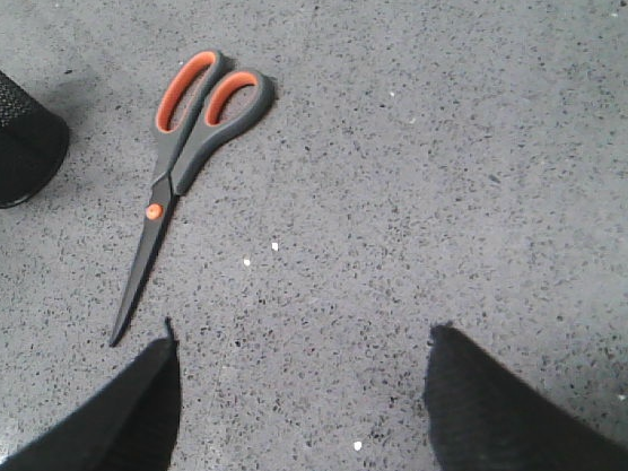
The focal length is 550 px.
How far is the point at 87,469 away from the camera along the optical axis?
0.070 m

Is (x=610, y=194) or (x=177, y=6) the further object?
(x=177, y=6)

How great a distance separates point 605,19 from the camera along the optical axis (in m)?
0.292

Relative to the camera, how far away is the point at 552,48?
0.967 ft

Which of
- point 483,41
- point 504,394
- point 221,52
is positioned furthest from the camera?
point 221,52

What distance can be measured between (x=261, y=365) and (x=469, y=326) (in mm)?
100

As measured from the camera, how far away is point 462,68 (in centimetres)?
30.9

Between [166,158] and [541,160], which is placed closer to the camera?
[541,160]

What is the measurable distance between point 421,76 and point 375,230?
3.91 inches

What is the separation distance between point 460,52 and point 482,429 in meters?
0.269

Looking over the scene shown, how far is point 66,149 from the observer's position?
0.388 m

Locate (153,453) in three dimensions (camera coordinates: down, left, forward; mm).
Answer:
(36, 27, 93)

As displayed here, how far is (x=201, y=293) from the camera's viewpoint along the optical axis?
30.1 cm

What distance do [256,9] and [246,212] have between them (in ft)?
0.540

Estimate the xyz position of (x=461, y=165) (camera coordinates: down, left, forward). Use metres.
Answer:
(-0.036, -0.075, 0.282)

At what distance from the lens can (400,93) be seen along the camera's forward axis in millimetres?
316

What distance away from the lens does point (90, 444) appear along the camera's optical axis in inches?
2.97

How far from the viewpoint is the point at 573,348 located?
23.0 centimetres

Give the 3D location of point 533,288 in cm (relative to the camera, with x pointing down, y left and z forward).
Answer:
(2.3, -9.6, 24.5)

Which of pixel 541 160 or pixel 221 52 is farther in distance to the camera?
pixel 221 52

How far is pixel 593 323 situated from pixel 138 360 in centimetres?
19.7

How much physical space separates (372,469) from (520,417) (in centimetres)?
17.2

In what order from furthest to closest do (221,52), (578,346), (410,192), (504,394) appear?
1. (221,52)
2. (410,192)
3. (578,346)
4. (504,394)
